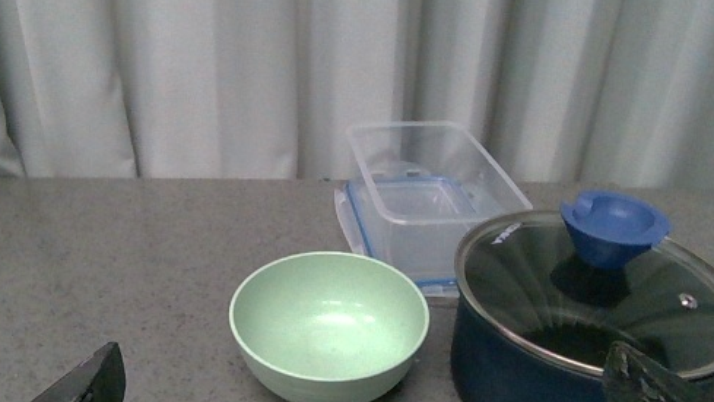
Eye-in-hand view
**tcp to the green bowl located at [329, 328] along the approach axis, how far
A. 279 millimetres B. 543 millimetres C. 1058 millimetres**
A

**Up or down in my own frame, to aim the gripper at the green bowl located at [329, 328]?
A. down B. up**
A

